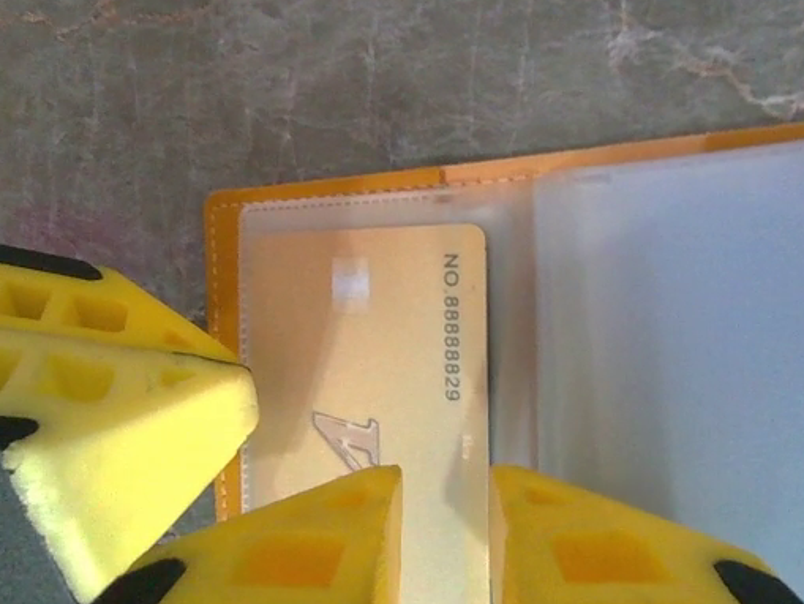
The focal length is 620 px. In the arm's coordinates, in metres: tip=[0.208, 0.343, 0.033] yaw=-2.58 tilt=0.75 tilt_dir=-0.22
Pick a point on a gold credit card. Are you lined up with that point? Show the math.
Gold credit card: pixel (392, 362)
Spot straight below the gripper: (484, 476)
Error right in the picture ≈ -0.018 m
Error up in the picture ≈ 0.018 m
Picture right, in the arm's axes = (cos(yaw), sin(yaw)) = (cos(-2.58), sin(-2.58)) = (-0.846, -0.533)
Picture up, in the arm's axes = (-sin(yaw), cos(yaw)) = (0.533, -0.846)
Move = error right × picture right + error up × picture up = -0.018 × (-0.846, -0.533) + 0.018 × (0.533, -0.846) = (0.025, -0.006) m
New position = tip + move = (0.208, 0.343) + (0.025, -0.006) = (0.233, 0.337) m
Distance to move = √(0.025² + (-0.006)²) = 0.026 m
Lined up (within 0.02 m)? 0.026 ≥ 0.02, so no
